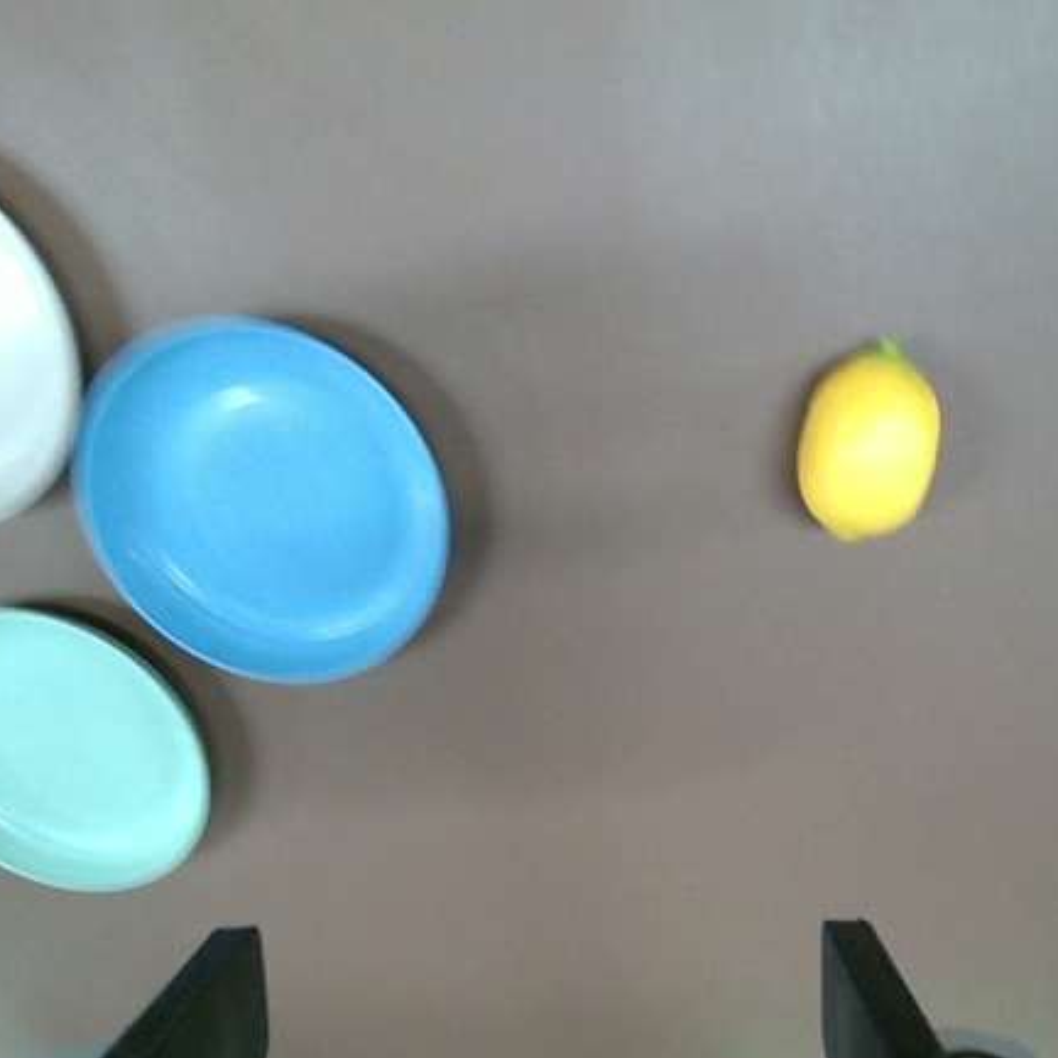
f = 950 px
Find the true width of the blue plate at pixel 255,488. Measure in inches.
8.1 in
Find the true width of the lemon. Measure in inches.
2.3 in
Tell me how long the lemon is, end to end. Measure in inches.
3.5 in
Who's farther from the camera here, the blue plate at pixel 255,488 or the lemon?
The blue plate
